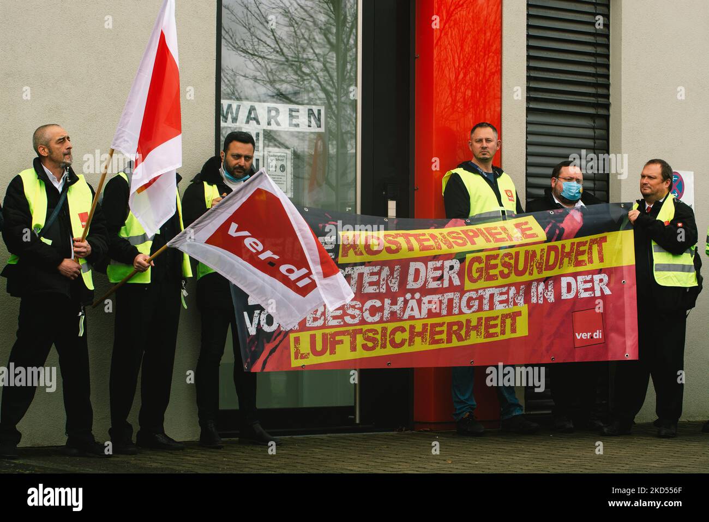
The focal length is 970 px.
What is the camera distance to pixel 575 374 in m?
8.95

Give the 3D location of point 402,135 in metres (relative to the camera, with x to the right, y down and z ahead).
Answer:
(0.45, -1.18, 9.09)

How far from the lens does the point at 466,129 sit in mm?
9180

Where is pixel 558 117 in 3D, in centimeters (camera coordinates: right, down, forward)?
(212, -150, 1007)

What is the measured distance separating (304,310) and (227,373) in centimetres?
236

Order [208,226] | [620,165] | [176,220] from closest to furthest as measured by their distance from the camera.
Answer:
[208,226]
[176,220]
[620,165]

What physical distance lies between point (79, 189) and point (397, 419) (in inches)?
141

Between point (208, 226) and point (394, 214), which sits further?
point (394, 214)

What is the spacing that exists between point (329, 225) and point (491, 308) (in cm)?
162

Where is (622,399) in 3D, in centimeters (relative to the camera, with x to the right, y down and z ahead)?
(244, 126, 881)

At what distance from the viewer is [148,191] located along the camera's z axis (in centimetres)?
666

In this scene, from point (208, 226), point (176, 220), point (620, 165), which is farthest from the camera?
point (620, 165)

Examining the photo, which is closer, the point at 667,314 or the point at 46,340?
the point at 46,340

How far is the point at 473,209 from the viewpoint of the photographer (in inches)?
340

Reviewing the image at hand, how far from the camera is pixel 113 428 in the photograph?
23.8 ft

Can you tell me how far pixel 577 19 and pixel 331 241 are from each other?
166 inches

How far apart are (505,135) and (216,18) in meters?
3.00

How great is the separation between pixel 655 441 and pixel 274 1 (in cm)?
513

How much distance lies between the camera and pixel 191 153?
8.20 m

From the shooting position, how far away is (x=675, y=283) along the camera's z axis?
8609mm

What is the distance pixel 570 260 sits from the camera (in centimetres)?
850
